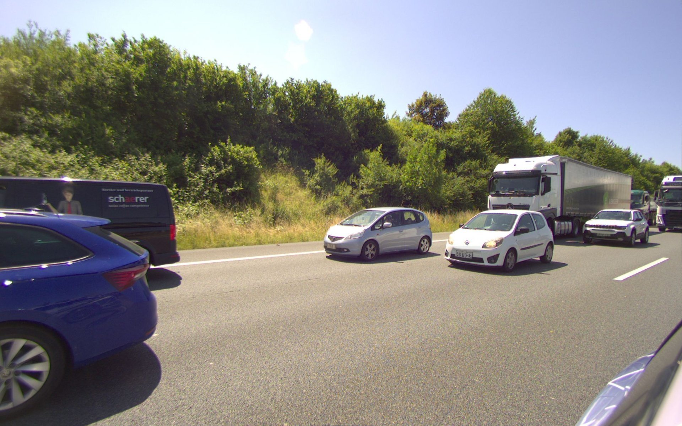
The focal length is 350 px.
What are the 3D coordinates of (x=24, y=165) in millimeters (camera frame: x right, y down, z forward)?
(-12566, -1665, 14213)

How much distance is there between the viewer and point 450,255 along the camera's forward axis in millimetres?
9146

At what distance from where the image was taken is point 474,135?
37570 mm

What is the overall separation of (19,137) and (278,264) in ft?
46.0

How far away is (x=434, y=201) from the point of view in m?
27.1

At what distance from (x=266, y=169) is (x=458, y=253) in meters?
17.6

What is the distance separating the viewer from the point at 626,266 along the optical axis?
921 cm

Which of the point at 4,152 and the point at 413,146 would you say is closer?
the point at 4,152

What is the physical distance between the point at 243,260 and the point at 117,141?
42.9ft

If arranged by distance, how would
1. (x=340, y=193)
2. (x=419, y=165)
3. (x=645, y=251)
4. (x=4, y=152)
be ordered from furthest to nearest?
(x=419, y=165)
(x=340, y=193)
(x=4, y=152)
(x=645, y=251)

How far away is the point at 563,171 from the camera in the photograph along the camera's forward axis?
56.1 feet

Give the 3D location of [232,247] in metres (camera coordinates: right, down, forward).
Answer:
(-3.71, 1.33, 12.56)

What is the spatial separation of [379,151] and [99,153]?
18960 millimetres

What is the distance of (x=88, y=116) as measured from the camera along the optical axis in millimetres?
18520

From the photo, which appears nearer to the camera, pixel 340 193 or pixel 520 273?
pixel 520 273

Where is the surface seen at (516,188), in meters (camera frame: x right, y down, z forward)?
(8.37, -0.93, 16.39)

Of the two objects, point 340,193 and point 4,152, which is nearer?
point 4,152

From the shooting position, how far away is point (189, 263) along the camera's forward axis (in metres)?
8.87

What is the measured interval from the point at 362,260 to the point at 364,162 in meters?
19.4

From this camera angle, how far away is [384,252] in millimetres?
10269

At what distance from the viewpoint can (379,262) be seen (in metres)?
9.66

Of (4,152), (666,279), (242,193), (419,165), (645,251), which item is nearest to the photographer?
(666,279)

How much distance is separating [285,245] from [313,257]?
3027 mm
